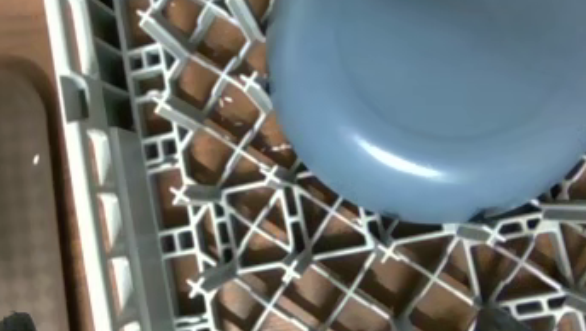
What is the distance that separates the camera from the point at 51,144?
1.364ft

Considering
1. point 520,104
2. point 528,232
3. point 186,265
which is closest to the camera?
point 520,104

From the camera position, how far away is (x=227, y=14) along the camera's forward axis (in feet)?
1.269

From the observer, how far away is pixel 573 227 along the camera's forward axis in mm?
361

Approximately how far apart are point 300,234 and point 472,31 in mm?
170

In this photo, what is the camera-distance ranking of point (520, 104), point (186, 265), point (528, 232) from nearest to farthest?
point (520, 104) → point (528, 232) → point (186, 265)

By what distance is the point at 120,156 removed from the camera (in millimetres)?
352

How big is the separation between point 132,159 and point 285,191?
0.351ft

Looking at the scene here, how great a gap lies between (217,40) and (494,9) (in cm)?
19.7

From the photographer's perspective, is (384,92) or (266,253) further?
(266,253)

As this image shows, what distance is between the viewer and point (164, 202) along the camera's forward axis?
0.399m

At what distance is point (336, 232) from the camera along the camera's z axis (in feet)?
1.240

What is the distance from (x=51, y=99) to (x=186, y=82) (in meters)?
0.112

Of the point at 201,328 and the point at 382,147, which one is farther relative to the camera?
the point at 201,328

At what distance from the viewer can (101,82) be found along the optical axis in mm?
354

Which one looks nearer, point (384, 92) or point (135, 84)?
point (384, 92)

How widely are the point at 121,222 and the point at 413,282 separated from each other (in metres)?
0.195

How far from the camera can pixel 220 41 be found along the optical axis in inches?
15.93

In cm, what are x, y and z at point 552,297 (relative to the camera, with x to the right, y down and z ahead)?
(15.9, 8.1, 35.7)

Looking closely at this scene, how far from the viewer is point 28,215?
0.410 metres

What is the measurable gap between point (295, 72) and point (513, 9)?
11.4 centimetres

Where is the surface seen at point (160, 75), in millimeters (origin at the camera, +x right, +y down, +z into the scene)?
(-98, -66, 401)

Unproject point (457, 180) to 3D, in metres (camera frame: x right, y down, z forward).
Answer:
(0.083, 0.007, 0.291)
